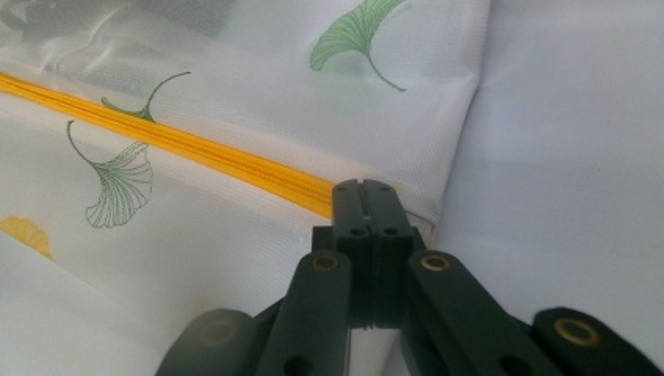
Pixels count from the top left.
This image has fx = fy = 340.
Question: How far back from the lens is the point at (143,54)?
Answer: 19.6 centimeters

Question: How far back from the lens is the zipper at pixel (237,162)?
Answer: 15.5 centimeters

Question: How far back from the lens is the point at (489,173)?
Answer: 12.7 centimeters

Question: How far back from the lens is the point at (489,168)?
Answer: 12.7 centimeters

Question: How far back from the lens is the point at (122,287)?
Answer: 17.3 centimeters

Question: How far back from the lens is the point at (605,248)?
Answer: 10.7 centimeters

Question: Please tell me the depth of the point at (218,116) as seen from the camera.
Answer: 17.0 centimeters

